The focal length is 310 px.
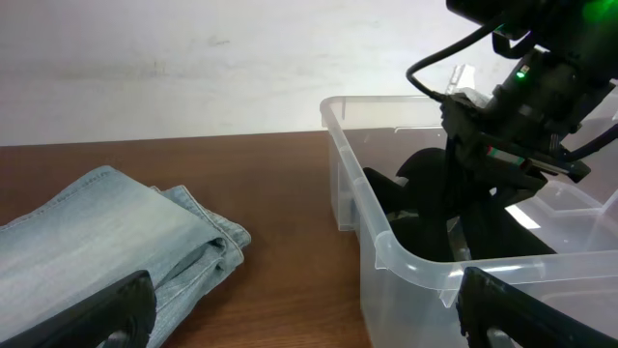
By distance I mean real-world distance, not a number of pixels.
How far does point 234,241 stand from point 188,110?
0.358 meters

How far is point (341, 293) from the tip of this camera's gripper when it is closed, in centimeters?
21.5

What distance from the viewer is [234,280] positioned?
0.999ft

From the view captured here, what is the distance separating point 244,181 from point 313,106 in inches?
8.89

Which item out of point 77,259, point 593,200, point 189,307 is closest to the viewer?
point 189,307

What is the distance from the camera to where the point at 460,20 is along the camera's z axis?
57.3 cm

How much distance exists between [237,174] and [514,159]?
36.4 centimetres

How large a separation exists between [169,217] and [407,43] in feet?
1.652

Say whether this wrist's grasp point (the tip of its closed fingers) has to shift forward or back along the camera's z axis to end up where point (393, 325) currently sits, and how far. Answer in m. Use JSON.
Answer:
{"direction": "forward", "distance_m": 0.114}

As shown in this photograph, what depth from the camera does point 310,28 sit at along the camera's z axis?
540 mm

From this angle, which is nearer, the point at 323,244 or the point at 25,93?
the point at 323,244

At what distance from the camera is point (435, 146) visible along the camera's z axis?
1.346 feet

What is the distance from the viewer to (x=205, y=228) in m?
0.302

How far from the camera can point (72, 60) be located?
19.81 inches

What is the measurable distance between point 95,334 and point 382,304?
0.182 metres

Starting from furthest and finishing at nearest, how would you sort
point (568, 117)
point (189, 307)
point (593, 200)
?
point (593, 200)
point (189, 307)
point (568, 117)

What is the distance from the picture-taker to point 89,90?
1.730 ft

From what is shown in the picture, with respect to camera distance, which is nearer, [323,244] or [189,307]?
[189,307]

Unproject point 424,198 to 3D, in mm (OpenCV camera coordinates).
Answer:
(112, 24, 308)

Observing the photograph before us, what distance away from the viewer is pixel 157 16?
1.624 feet

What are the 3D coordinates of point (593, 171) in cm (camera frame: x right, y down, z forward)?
(38.4, -0.4, 42.1)

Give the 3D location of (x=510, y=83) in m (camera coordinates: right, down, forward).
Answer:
(0.146, -0.066, 0.226)

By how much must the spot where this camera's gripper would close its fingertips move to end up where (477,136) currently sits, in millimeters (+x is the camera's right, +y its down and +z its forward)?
(120, -61, 126)

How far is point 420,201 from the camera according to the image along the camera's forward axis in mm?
310

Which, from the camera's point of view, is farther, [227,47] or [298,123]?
[298,123]

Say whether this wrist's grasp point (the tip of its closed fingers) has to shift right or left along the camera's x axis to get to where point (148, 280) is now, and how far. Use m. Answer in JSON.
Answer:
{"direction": "left", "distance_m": 0.047}

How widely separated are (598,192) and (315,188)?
1.256ft
